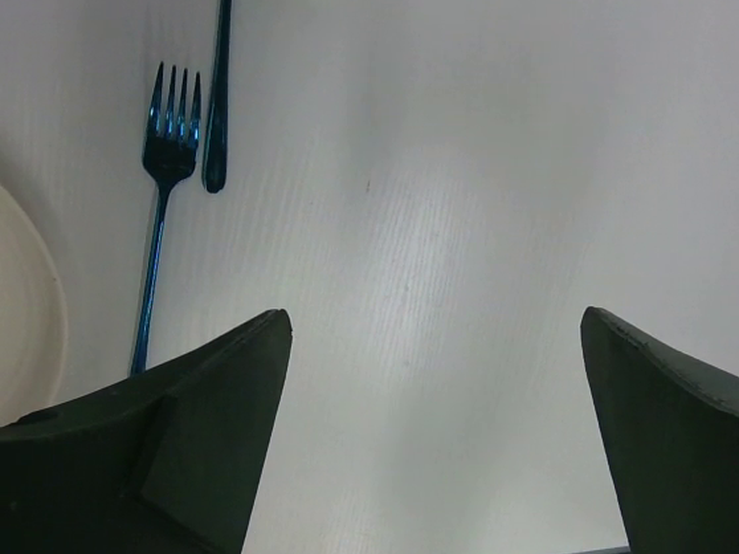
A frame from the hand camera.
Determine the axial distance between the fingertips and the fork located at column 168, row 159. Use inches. Close to 4.5 inches.
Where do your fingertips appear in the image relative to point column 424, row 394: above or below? The fingertips appear above point column 424, row 394 in the image.
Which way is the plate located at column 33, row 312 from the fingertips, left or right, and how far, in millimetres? 194 millimetres left to line up with the plate located at column 33, row 312.
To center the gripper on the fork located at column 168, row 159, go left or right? Left, that's it.
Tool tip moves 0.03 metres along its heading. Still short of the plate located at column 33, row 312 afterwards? Yes
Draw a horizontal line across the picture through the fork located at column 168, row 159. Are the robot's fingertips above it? No.
